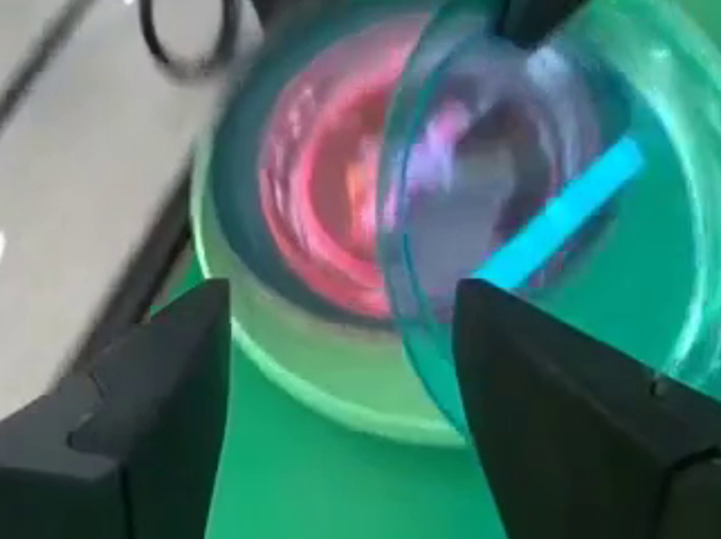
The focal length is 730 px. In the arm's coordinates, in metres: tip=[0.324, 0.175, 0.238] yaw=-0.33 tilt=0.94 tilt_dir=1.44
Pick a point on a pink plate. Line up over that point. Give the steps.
Pink plate: pixel (331, 169)
Spot straight below the gripper: (457, 531)
Offset right in the picture ≈ -0.038 m
Offset up in the picture ≈ 0.160 m
Picture right, in the arm's axes = (cos(yaw), sin(yaw)) = (cos(-0.33), sin(-0.33)) = (0.946, -0.324)
Picture up, in the arm's axes = (-sin(yaw), cos(yaw)) = (0.324, 0.946)
Move = offset right * picture right + offset up * picture up = -0.038 * (0.946, -0.324) + 0.160 * (0.324, 0.946) = (0.016, 0.164) m
Goal = tip + move = (0.324, 0.175) + (0.016, 0.164) = (0.340, 0.339) m
Distance to move = sqrt(0.016^2 + 0.164^2) = 0.165 m
Already lined up (within 0.02 m)? 0.165 >= 0.02, so no
